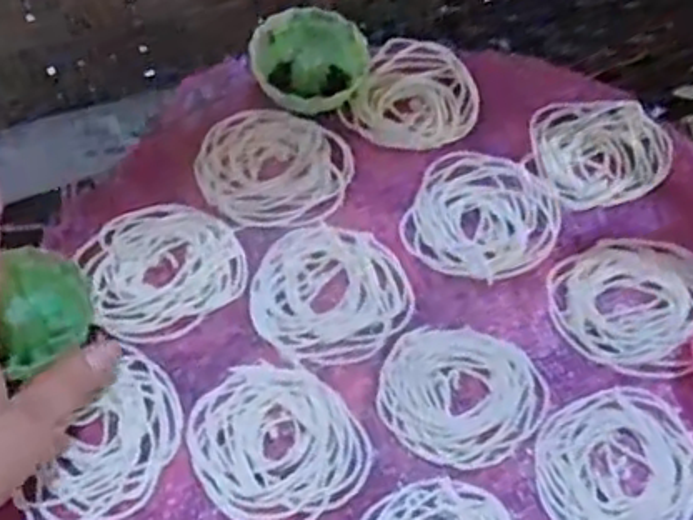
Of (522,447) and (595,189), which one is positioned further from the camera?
(595,189)

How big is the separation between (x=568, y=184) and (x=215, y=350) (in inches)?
7.65

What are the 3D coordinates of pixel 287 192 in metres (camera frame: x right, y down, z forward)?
(-0.030, -0.034, 0.471)

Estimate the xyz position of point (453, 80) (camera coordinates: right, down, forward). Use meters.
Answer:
(0.058, -0.097, 0.504)

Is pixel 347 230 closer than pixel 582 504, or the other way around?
pixel 582 504

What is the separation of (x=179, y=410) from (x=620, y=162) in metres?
0.251

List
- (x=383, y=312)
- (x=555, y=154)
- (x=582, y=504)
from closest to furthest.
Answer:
(x=582, y=504), (x=383, y=312), (x=555, y=154)

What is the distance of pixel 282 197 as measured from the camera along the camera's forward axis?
0.469 meters

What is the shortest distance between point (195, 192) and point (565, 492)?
0.227 metres

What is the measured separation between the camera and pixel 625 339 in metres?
0.413

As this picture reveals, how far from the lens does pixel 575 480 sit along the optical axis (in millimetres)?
375

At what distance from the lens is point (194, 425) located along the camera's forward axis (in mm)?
393

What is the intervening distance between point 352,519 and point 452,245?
14.3 centimetres

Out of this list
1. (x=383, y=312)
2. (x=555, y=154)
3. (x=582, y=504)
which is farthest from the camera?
(x=555, y=154)

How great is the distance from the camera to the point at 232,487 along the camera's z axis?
14.87 inches

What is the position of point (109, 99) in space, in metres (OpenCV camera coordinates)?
(-0.219, -0.148, 0.858)

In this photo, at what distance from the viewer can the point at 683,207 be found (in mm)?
455

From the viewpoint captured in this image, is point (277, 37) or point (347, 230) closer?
point (347, 230)

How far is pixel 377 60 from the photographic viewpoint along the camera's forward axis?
512 millimetres

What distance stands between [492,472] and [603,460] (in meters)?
0.046

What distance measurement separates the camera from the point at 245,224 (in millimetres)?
455

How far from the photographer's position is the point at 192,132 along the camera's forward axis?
479 mm

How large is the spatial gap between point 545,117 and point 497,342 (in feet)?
0.457
